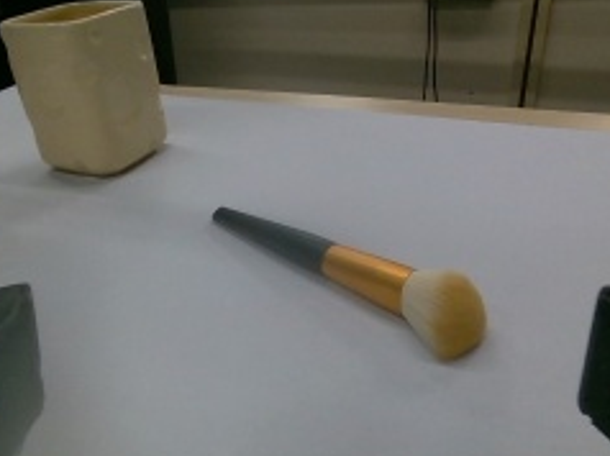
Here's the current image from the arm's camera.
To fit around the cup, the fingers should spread 9.4 centimeters.
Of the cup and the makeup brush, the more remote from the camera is the cup.
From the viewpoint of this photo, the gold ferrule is 24.3 centimeters away.
